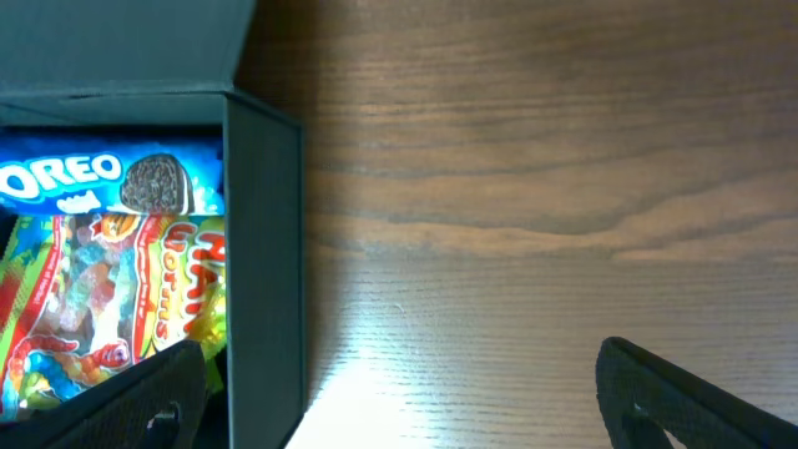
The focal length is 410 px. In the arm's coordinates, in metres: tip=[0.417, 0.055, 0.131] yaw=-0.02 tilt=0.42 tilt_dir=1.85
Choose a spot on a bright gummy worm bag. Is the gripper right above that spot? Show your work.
Bright gummy worm bag: pixel (115, 286)
Spot straight below the gripper: (427, 275)
Offset right in the image ≈ -0.179 m
Offset up in the image ≈ -0.008 m
Image right, in the arm's axes = (cos(yaw), sin(yaw)) = (cos(-0.02), sin(-0.02)) = (1.000, -0.020)
Image up, in the arm's axes = (-sin(yaw), cos(yaw)) = (0.020, 1.000)
Move = offset right × image right + offset up × image up = -0.179 × (1.000, -0.020) + (-0.008) × (0.020, 1.000) = (-0.179, -0.004) m
Goal = tip + move = (0.417, 0.055) + (-0.179, -0.004) = (0.238, 0.051) m
Distance to move = √((-0.179)² + (-0.004)²) = 0.179 m
Lined up (within 0.02 m)? 0.179 ≥ 0.02, so no
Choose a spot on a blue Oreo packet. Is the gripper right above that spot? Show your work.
Blue Oreo packet: pixel (72, 173)
Spot straight below the gripper: (427, 275)
Offset right in the image ≈ -0.186 m
Offset up in the image ≈ 0.056 m
Image right, in the arm's axes = (cos(yaw), sin(yaw)) = (cos(-0.02), sin(-0.02)) = (1.000, -0.020)
Image up, in the arm's axes = (-sin(yaw), cos(yaw)) = (0.020, 1.000)
Move = offset right × image right + offset up × image up = -0.186 × (1.000, -0.020) + 0.056 × (0.020, 1.000) = (-0.185, 0.060) m
Goal = tip + move = (0.417, 0.055) + (-0.185, 0.060) = (0.232, 0.115) m
Distance to move = √((-0.185)² + 0.060²) = 0.194 m
Lined up (within 0.02 m)? 0.194 ≥ 0.02, so no
